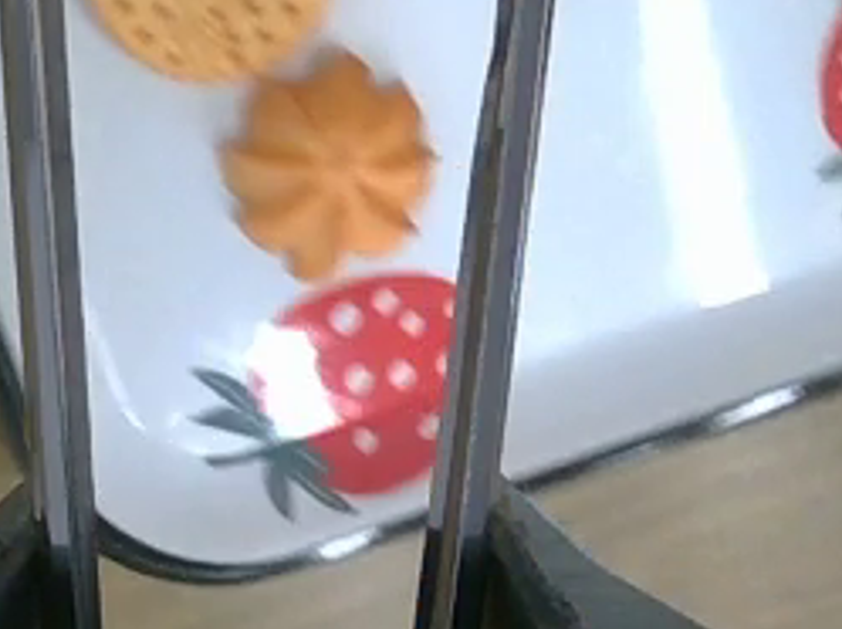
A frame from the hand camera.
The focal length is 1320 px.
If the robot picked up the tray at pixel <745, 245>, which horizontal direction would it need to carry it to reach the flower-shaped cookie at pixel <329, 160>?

Left

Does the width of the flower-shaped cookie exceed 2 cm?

Yes

